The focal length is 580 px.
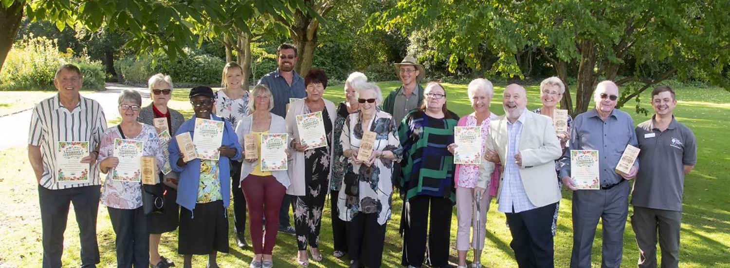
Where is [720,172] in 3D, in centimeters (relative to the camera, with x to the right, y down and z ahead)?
(781, 85, 1273)

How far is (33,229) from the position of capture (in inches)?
293

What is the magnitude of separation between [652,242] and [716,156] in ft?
36.6

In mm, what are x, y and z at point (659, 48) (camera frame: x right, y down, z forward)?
(4327, -1254, 8516)

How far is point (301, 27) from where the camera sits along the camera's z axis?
10930mm

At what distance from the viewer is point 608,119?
5301 millimetres

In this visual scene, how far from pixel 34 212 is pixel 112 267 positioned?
2998mm

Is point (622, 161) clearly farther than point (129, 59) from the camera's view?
No

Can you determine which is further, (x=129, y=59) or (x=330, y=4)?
(x=129, y=59)

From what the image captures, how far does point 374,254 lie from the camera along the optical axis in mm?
5738

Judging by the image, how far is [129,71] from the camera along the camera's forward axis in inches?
1577

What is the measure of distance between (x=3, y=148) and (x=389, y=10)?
976 cm

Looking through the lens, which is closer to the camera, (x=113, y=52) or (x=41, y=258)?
(x=41, y=258)

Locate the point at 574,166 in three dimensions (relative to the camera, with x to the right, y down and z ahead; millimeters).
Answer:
(1861, 292, 5152)

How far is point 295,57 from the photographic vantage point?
23.4ft

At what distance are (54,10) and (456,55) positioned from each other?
21.0ft

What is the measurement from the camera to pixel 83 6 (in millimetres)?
4582

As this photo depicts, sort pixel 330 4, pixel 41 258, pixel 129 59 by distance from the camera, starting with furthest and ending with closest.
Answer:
1. pixel 129 59
2. pixel 330 4
3. pixel 41 258

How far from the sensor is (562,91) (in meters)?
6.03

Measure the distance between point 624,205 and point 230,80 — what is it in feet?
14.3

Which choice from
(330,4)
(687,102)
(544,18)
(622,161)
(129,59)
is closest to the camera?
(622,161)

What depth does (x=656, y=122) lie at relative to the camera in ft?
17.5

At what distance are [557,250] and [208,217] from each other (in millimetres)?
4177
